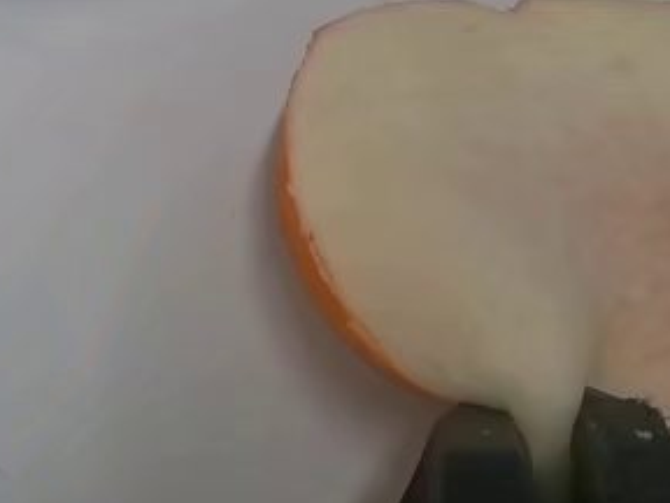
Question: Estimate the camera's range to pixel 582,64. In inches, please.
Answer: I'd say 4.8 inches.

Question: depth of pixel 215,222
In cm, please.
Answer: Depth: 11.5 centimeters.

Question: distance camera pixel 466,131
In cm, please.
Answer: That's 11.1 centimeters.

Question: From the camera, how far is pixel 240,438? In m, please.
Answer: Pixel 240,438 sits about 0.099 meters away.

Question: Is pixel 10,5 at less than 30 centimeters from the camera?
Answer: Yes

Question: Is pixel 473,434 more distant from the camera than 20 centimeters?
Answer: No

